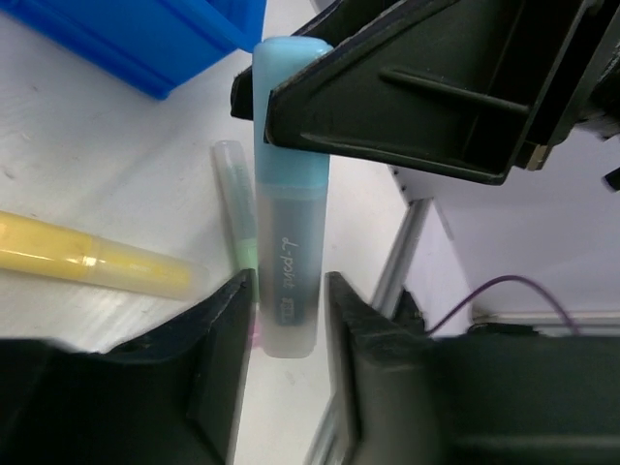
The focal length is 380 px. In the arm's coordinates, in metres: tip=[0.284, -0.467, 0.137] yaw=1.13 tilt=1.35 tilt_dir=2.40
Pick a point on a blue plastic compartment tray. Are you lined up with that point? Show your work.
Blue plastic compartment tray: at (153, 44)
Going straight down, the gripper lands at: (289, 279)
Gap right in the picture ≈ -0.037 m
Gap up in the picture ≈ 0.126 m
Picture right, in the arm's axes = (cos(yaw), sin(yaw)) = (cos(1.13), sin(1.13)) = (0.427, 0.904)
Picture up, in the arm's axes = (-sin(yaw), cos(yaw)) = (-0.904, 0.427)
Move = gap right · picture right + gap up · picture up = -0.037 · (0.427, 0.904) + 0.126 · (-0.904, 0.427) = (-0.130, 0.020) m
Target = tip + move = (0.284, -0.467) + (-0.130, 0.020) = (0.154, -0.447) m
Length of the move = √((-0.130)² + 0.020²) = 0.132 m
Lined up (within 0.02 m)? 0.132 ≥ 0.02, so no
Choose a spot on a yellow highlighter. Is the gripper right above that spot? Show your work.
Yellow highlighter: at (37, 247)
Going straight down, the gripper lands at: (289, 279)
Gap right in the picture ≈ -0.060 m
Gap up in the picture ≈ 0.016 m
Picture right, in the arm's axes = (cos(yaw), sin(yaw)) = (cos(1.13), sin(1.13)) = (0.427, 0.904)
Picture up, in the arm's axes = (-sin(yaw), cos(yaw)) = (-0.904, 0.427)
Move = gap right · picture right + gap up · picture up = -0.060 · (0.427, 0.904) + 0.016 · (-0.904, 0.427) = (-0.040, -0.047) m
Target = tip + move = (0.284, -0.467) + (-0.040, -0.047) = (0.244, -0.514) m
Length of the move = √((-0.040)² + (-0.047)²) = 0.062 m
Lined up (within 0.02 m)? 0.062 ≥ 0.02, so no
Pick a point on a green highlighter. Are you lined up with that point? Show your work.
Green highlighter: at (231, 164)
Going straight down, the gripper lands at: (289, 279)
Gap right in the picture ≈ 0.046 m (as if seen from straight overhead; perspective puts the point's pixel left of the landing spot)
Gap up in the picture ≈ 0.102 m
Picture right, in the arm's axes = (cos(yaw), sin(yaw)) = (cos(1.13), sin(1.13)) = (0.427, 0.904)
Picture up, in the arm's axes = (-sin(yaw), cos(yaw)) = (-0.904, 0.427)
Move = gap right · picture right + gap up · picture up = 0.046 · (0.427, 0.904) + 0.102 · (-0.904, 0.427) = (-0.073, 0.085) m
Target = tip + move = (0.284, -0.467) + (-0.073, 0.085) = (0.211, -0.382) m
Length of the move = √((-0.073)² + 0.085²) = 0.112 m
Lined up (within 0.02 m)? 0.112 ≥ 0.02, so no
